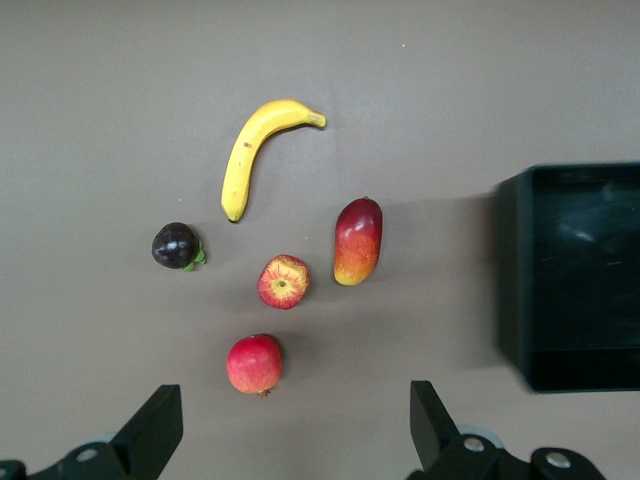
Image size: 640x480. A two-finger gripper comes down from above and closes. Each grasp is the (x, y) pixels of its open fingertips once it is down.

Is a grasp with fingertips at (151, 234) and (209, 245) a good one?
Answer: Yes

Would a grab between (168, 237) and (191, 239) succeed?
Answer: No

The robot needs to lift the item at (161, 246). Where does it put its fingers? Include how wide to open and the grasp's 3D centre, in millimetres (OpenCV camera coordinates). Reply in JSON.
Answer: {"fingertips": [[164, 218], [194, 275]], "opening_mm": 89, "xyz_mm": [-199, 4, 537]}

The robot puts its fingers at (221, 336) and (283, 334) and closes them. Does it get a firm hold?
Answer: No

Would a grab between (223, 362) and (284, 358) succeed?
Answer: Yes

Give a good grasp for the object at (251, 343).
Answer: [[224, 352], [285, 371]]

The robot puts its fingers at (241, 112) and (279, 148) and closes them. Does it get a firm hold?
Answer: Yes

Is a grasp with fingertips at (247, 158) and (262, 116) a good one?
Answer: No

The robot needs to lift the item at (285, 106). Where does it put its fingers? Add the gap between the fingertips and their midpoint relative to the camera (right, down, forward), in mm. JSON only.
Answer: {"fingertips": [[235, 131], [266, 160]], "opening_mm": 56, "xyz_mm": [-99, -135, 531]}

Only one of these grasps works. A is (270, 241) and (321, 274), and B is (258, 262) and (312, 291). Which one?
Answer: B

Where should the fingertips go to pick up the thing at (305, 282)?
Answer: [[255, 270], [313, 288]]

